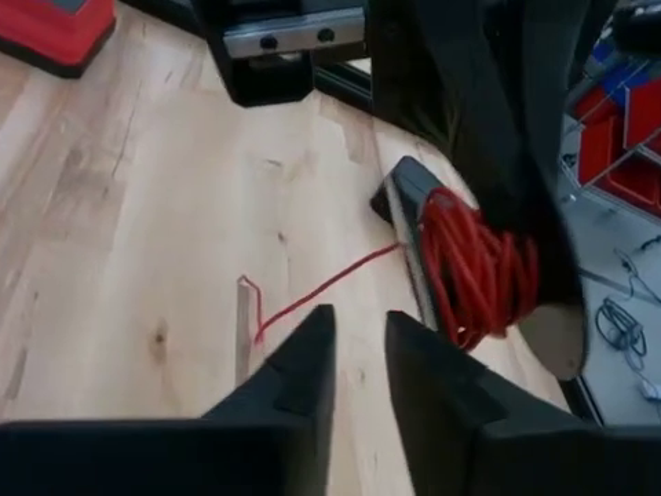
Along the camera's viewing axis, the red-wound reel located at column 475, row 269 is 11.2 cm out.
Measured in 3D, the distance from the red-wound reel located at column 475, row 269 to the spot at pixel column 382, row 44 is 8.1 cm.
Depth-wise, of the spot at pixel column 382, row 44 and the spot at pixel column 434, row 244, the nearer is the spot at pixel column 434, row 244.
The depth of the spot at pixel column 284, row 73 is 18.2 cm.
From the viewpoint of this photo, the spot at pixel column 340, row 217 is 44.4 cm away.
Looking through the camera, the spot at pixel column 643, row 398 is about 205.2 cm away.
